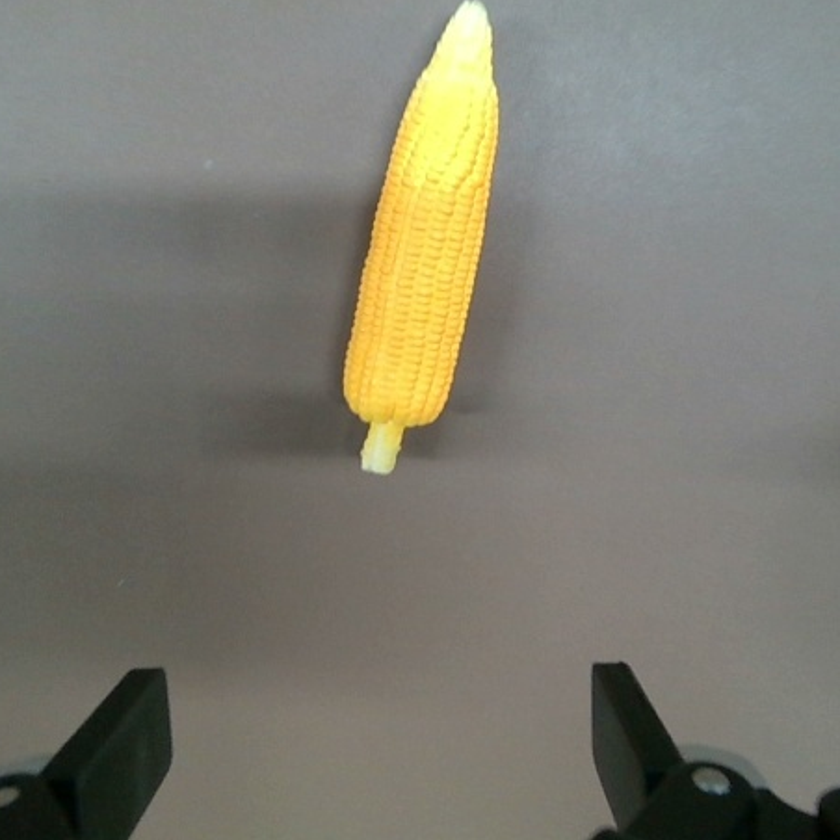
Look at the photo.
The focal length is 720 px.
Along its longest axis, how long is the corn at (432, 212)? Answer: 206 mm
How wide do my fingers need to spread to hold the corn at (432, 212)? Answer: 46 mm
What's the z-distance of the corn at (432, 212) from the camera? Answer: 293 mm
